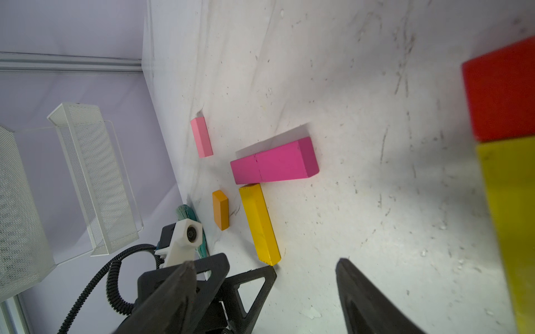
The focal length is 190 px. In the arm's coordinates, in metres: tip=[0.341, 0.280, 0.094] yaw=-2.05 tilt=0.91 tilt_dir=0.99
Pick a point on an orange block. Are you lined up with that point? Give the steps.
Orange block: pixel (220, 209)
Going straight down, the gripper lands at: (350, 209)
Gap right in the picture ≈ -0.202 m
Gap up in the picture ≈ -0.105 m
Picture right, in the arm's axes = (cos(yaw), sin(yaw)) = (cos(-2.05), sin(-2.05)) = (-0.461, -0.887)
Picture up, in the arm's axes = (-sin(yaw), cos(yaw)) = (0.887, -0.461)
Move = gap right × picture right + gap up × picture up = -0.202 × (-0.461, -0.887) + (-0.105) × (0.887, -0.461) = (0.000, 0.228) m
Goal = tip + move = (0.341, 0.280) + (0.000, 0.228) = (0.341, 0.508) m
Distance to move = √(0.000² + 0.228²) = 0.228 m
Lined up (within 0.02 m)? 0.228 ≥ 0.02, so no
